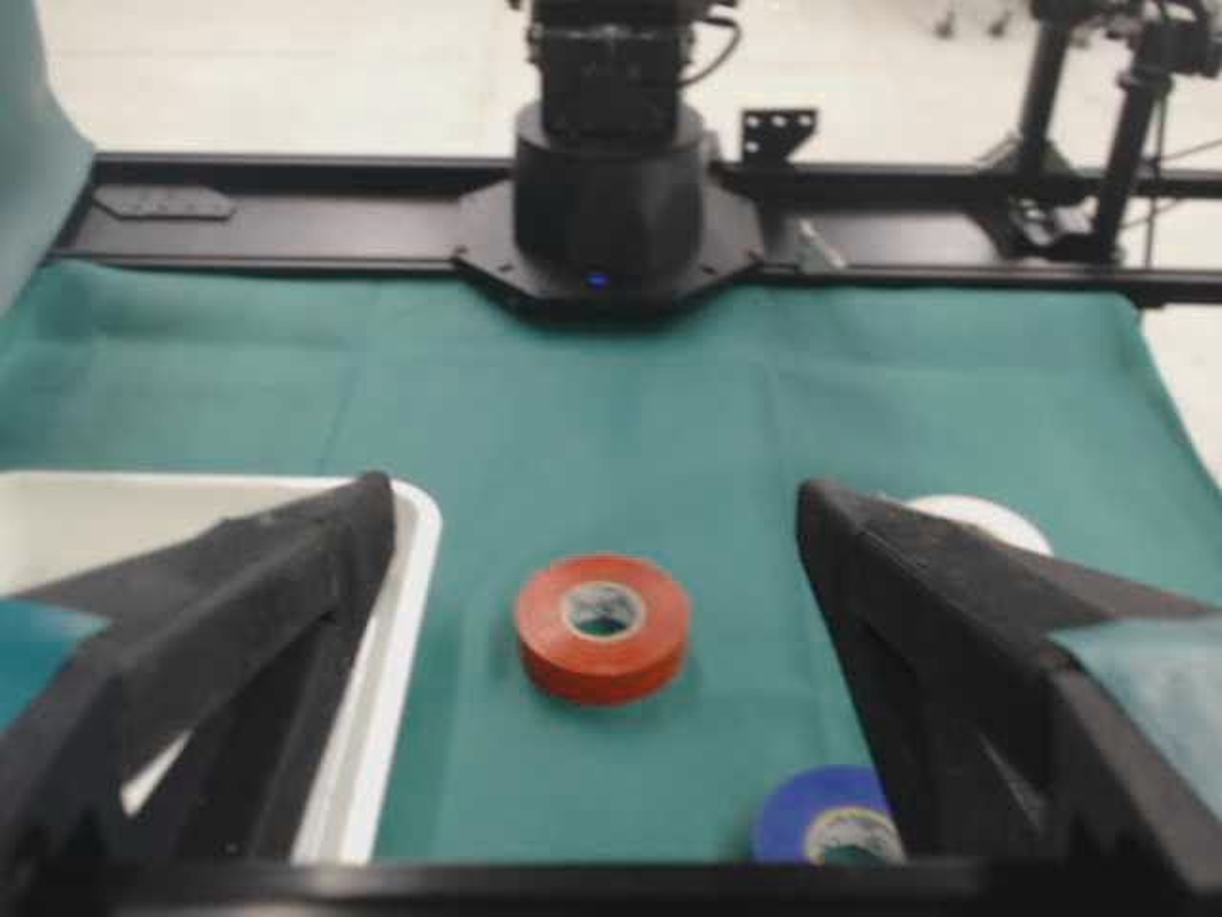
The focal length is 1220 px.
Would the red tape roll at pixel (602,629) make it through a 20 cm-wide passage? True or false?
True
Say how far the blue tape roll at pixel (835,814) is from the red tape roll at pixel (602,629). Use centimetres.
Around 14.1 cm.
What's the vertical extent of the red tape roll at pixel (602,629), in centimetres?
I'd say 1.9 cm.
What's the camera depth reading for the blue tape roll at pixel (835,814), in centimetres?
Maybe 44.3 cm.
